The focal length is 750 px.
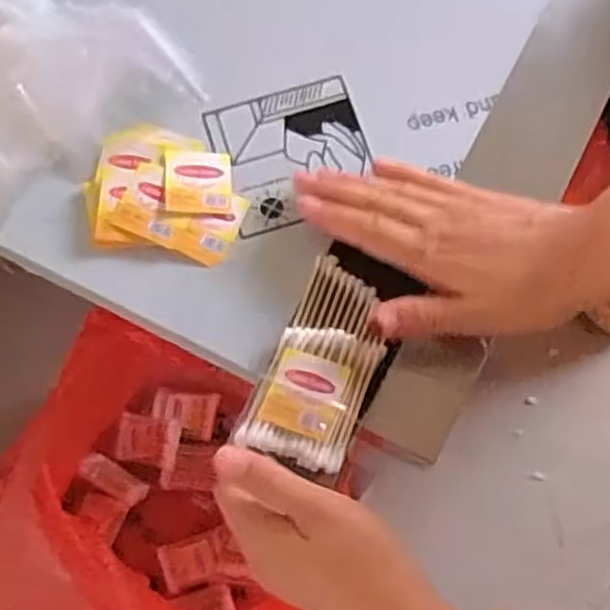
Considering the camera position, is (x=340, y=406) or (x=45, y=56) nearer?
(x=340, y=406)

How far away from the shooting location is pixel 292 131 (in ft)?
1.572

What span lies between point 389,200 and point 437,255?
0.171 ft

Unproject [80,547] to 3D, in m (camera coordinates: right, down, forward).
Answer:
(-0.186, 0.201, 0.610)

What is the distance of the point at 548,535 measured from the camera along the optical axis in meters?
0.823

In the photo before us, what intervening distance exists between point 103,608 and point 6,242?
1.022 ft

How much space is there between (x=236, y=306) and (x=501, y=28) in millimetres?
273

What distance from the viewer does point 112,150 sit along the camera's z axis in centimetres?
47.5

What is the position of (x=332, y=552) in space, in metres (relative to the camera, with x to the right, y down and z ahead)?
(0.013, 0.117, 0.348)

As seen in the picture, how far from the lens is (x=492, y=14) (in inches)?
21.03

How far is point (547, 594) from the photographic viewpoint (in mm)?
792

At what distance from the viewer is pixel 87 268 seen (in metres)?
0.454

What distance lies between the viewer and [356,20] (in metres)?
0.536

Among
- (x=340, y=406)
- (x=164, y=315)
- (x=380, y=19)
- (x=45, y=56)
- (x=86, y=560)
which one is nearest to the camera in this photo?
(x=340, y=406)

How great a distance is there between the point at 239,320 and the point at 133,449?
471 millimetres

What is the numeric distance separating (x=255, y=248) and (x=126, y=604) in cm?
32.0

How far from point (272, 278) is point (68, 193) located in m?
0.136

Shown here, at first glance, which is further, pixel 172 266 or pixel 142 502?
pixel 142 502

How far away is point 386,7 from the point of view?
0.536 meters

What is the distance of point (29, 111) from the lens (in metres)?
0.473

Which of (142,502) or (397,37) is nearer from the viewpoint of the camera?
(397,37)

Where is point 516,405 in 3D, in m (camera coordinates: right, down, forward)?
(0.251, 0.121, 0.883)

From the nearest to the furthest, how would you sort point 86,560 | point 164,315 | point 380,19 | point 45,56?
point 164,315, point 45,56, point 380,19, point 86,560
